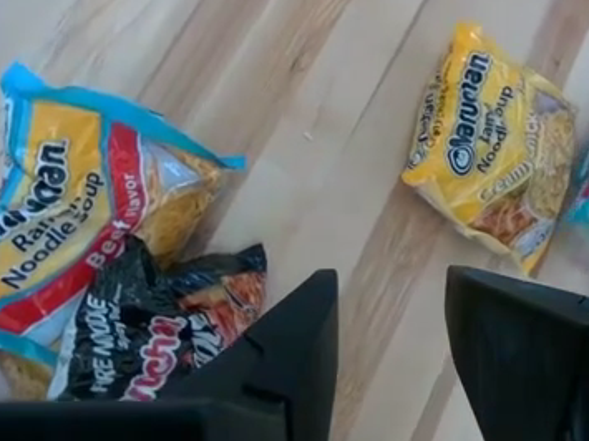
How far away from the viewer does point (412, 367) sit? 351 mm, roughly.
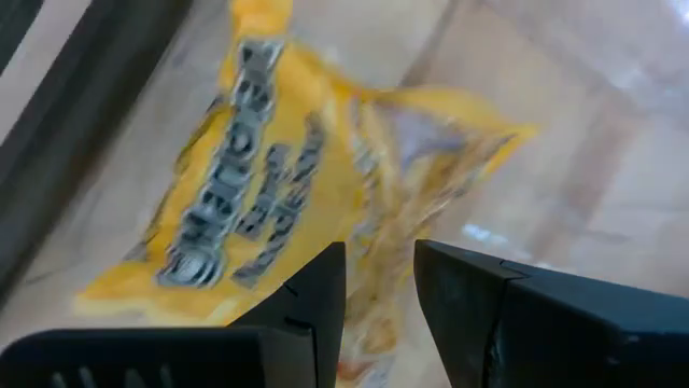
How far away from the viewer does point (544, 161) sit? 180 mm, roughly.
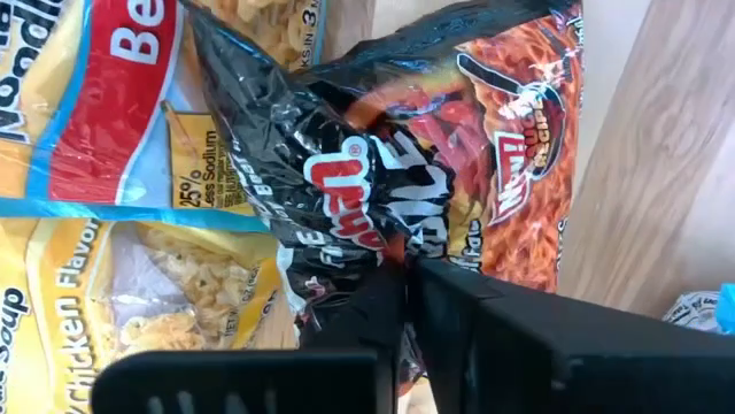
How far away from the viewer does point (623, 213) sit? 143 mm, roughly.
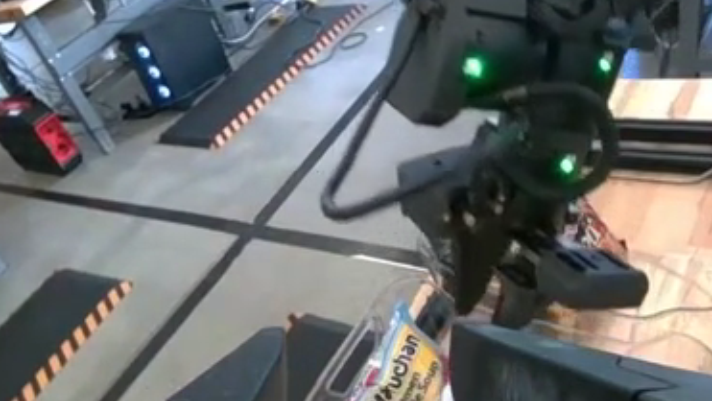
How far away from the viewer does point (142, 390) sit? 1925 mm, roughly.
